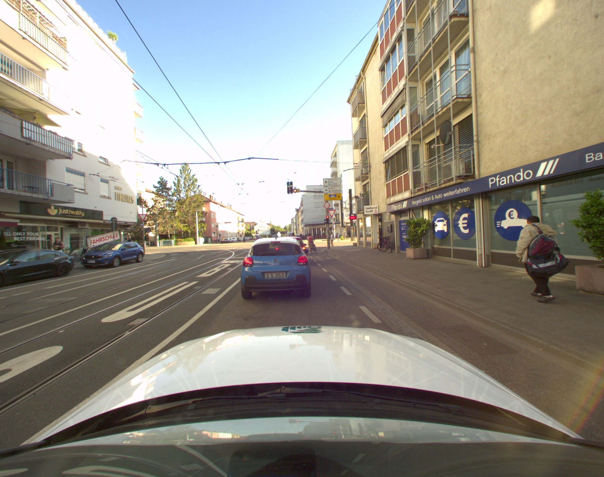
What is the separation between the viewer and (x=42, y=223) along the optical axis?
15355 mm

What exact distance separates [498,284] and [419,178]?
6386 mm

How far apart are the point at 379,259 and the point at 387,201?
155 inches

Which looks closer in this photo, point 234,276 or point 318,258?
point 234,276

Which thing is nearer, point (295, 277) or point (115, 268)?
point (295, 277)

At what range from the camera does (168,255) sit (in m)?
24.3

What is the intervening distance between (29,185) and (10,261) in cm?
715

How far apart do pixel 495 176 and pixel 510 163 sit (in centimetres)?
61

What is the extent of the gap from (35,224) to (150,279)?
1230 centimetres

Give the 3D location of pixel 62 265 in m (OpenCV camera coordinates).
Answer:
(-11.75, 1.32, 11.91)

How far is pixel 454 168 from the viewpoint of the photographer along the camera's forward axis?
8846 mm

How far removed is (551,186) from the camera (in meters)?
8.07

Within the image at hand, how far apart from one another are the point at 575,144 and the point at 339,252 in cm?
1310

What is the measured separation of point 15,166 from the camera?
1436 cm

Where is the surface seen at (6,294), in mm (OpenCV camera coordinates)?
(-9711, 1823, 7968)

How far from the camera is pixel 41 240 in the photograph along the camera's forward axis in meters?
15.3

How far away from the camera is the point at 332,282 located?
7935 mm

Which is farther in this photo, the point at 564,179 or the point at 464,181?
the point at 464,181

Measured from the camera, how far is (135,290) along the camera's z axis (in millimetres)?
7311

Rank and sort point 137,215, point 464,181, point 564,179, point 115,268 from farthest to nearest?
point 137,215
point 115,268
point 464,181
point 564,179

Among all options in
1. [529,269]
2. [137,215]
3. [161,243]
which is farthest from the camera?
[161,243]

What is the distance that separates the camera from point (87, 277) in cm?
1111

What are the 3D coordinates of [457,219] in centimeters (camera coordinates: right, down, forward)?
(609, -75, 963)
